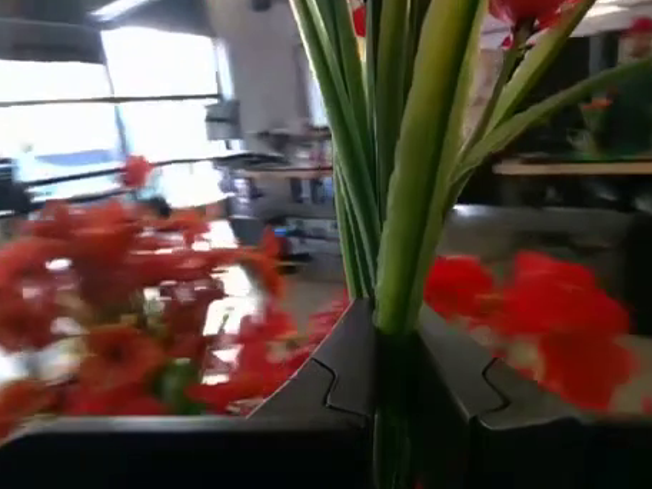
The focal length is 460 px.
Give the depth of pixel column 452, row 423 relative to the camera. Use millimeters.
64

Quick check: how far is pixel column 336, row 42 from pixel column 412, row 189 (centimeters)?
4.0

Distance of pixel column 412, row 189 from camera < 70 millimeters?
no

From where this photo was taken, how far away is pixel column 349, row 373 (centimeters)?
6.9

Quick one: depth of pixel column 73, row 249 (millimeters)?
264

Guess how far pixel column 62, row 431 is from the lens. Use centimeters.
3.5

